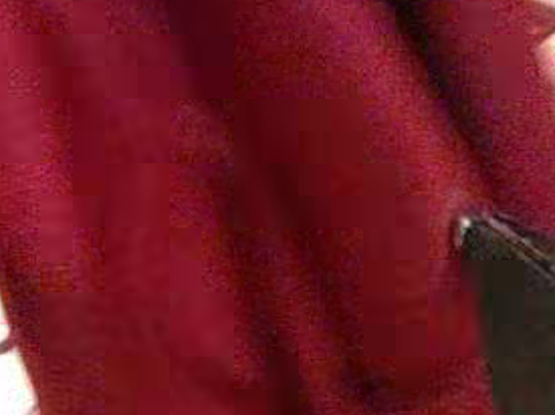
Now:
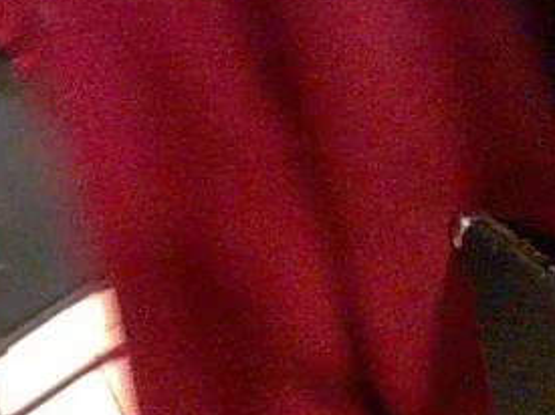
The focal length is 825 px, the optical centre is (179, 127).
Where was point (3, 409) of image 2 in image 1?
out of view
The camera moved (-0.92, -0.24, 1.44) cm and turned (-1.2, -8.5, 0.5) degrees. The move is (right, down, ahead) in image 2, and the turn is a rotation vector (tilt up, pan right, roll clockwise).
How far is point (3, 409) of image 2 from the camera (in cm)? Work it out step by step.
Same point in image 1: out of view, so can't triangulate
Estimated depth ~ 93.1 cm
